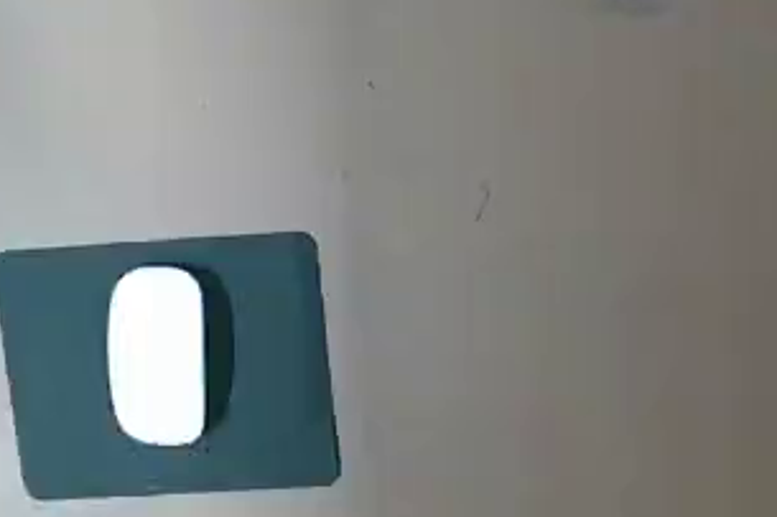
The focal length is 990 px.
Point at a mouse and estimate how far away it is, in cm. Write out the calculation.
Location: (154, 311)
Opposite edges: (156, 266), (156, 444)
Size in pixels = 444 - 266 = 178 px
True size ≈ 11.2 cm
Depth = focal length · true size / size in pixels = 990 · 11.2 / 178 = 62.3 cm
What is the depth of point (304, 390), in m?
0.627
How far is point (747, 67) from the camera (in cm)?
58.5
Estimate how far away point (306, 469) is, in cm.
63.5
